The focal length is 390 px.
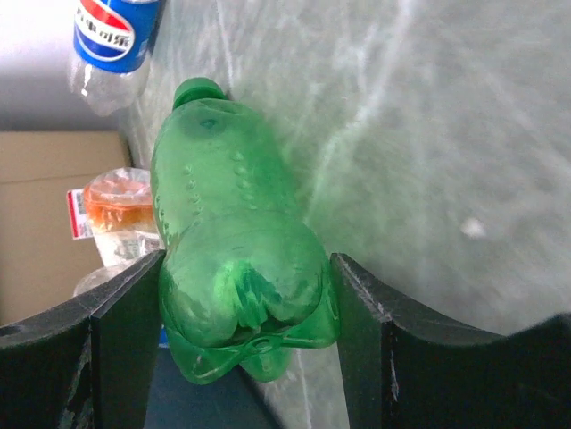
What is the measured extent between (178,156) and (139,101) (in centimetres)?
28.1

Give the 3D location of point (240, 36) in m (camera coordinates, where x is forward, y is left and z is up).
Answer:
(0.202, 0.024, 0.094)

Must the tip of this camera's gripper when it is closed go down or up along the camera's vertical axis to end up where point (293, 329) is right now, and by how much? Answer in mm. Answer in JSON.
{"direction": "down", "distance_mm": 18}

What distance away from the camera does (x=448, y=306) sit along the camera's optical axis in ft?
0.40

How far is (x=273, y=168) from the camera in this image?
0.15 metres

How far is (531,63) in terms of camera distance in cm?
9.3

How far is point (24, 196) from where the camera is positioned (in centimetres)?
37.3

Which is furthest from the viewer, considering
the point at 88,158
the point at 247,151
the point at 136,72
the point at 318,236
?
the point at 88,158

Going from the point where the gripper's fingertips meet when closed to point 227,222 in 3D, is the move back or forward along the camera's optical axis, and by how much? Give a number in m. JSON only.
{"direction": "back", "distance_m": 0.023}

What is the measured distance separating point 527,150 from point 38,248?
0.41m

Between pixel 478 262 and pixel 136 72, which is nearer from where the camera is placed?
pixel 478 262

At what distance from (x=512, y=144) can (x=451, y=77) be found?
26mm

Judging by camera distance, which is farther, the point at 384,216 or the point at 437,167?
the point at 384,216

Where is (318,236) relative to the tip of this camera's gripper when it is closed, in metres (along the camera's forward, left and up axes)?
(0.024, -0.027, 0.008)

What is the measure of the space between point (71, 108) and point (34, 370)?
0.47 metres

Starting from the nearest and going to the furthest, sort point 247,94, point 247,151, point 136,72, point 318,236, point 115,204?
point 247,151 → point 318,236 → point 247,94 → point 115,204 → point 136,72

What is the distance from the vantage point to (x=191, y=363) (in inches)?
4.82

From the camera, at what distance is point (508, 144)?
0.10 metres

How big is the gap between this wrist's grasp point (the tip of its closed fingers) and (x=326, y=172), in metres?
0.05

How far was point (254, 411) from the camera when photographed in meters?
0.24

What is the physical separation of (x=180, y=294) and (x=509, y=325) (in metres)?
0.09

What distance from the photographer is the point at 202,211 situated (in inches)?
5.31

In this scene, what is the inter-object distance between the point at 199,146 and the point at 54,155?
1.094 feet

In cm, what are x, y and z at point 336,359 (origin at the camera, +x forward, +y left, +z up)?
(17.6, -2.3, -6.6)

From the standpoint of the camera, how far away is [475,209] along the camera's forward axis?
11.1cm

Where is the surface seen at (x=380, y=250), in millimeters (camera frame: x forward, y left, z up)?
(143, -34, -13)

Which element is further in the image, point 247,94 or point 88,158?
point 88,158
